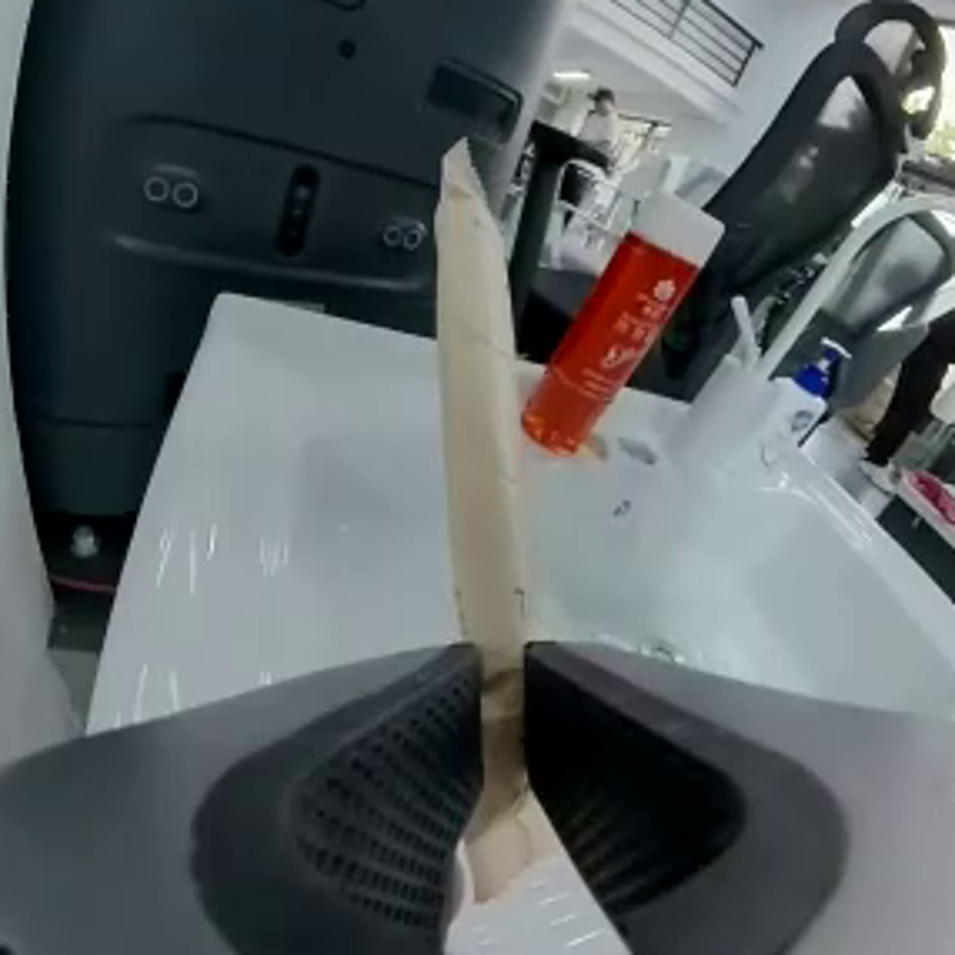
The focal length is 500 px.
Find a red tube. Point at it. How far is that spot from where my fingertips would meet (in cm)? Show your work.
Where the fingertips would meet: pixel (531, 638), depth ≈ 11.0 cm
Red tube: pixel (606, 335), depth ≈ 34.8 cm
Forward = object depth - fingertip depth = 34.8 - 11.0 = 23.8 cm
Right of the fingertips ≈ 6.8 cm
Down from the fingertips ≈ -10.3 cm
Straight-line distance = √(forward² + right² + down²) = √(23.8² + 6.8² + (-10.3)²) = 26.8 cm
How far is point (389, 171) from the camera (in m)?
0.467
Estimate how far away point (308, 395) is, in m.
0.301
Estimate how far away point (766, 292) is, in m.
0.772
